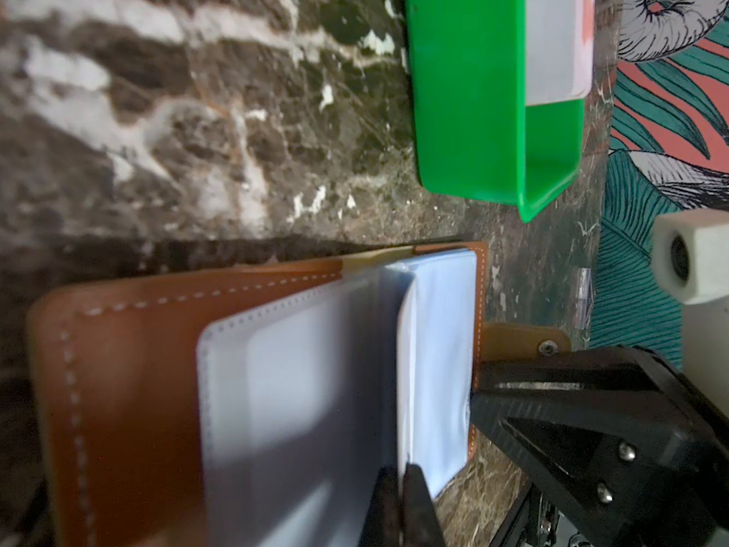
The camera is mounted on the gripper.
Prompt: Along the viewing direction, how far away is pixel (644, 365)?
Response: 0.162 metres

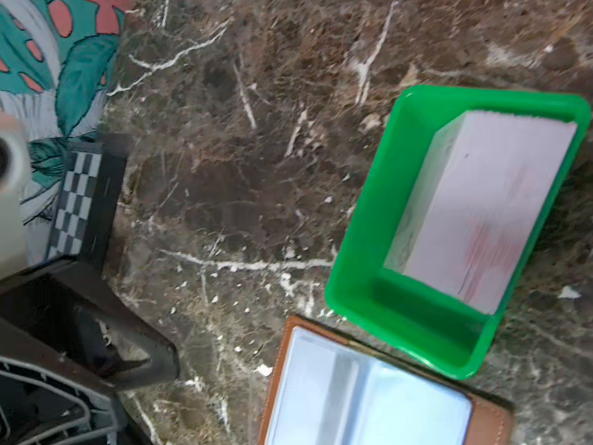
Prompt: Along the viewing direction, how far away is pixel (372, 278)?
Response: 0.282 metres

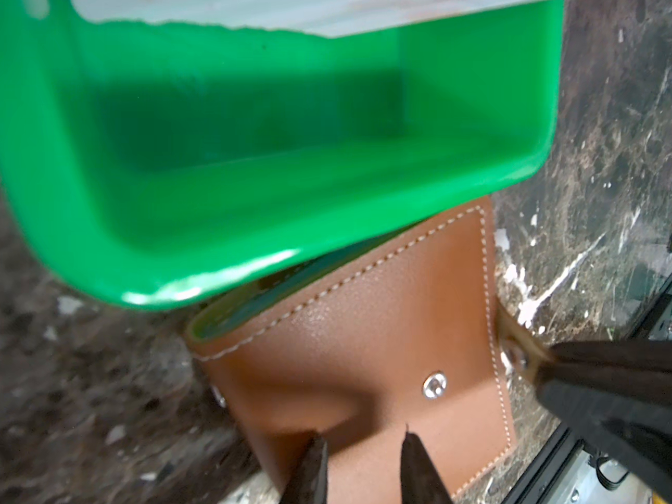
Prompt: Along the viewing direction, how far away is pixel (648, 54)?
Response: 0.210 metres

